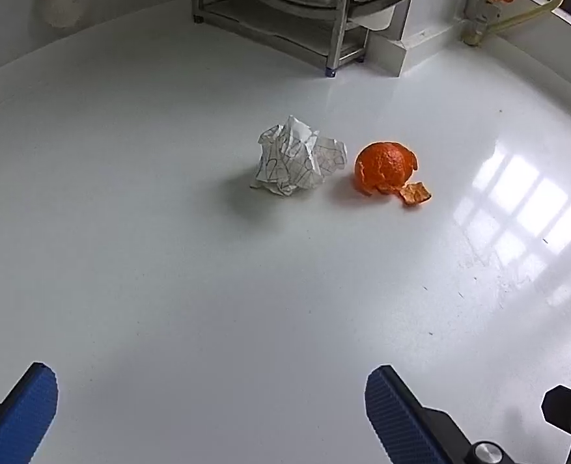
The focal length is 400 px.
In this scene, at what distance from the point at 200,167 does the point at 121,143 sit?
0.242 feet

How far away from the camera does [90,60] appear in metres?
0.389

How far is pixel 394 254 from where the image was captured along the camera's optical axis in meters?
0.270

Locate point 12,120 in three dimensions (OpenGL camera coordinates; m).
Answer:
(-0.257, 0.115, -0.308)

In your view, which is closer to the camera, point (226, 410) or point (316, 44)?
point (226, 410)

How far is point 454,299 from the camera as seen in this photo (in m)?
0.254

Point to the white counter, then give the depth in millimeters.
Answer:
(147,277), 227 millimeters

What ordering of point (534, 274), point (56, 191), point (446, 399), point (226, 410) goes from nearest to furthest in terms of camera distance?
point (226, 410) < point (446, 399) < point (56, 191) < point (534, 274)

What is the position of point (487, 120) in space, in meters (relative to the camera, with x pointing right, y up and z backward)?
(0.249, 0.136, -0.428)

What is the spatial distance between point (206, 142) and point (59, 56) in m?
0.220

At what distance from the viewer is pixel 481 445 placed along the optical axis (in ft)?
0.240

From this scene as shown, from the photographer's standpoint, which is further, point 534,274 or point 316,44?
point 316,44

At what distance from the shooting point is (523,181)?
0.362 metres

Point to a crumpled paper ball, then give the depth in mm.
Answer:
(296,155), 251 mm

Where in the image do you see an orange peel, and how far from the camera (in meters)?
[389, 169], 0.285 meters

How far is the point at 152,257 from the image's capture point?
0.777 feet

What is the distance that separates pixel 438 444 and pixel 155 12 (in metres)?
0.515

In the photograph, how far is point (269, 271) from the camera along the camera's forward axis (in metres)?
0.244

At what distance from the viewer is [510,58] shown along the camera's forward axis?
0.587m

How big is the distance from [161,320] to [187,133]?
17.0 centimetres
